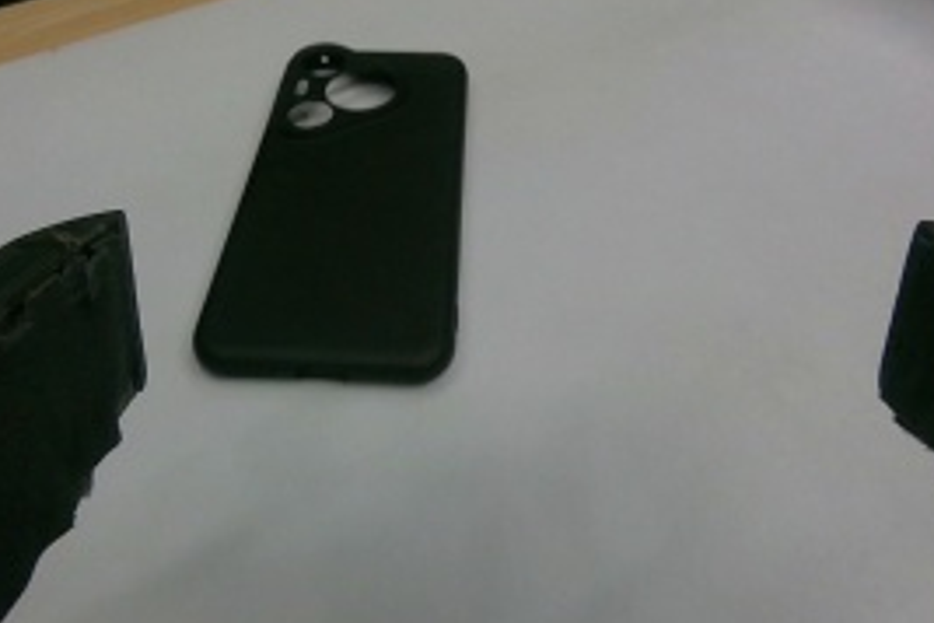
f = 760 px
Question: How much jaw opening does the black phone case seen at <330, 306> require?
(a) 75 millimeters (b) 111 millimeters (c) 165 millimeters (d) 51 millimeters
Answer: (a) 75 millimeters

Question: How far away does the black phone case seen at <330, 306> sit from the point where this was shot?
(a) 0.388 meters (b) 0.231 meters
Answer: (b) 0.231 meters

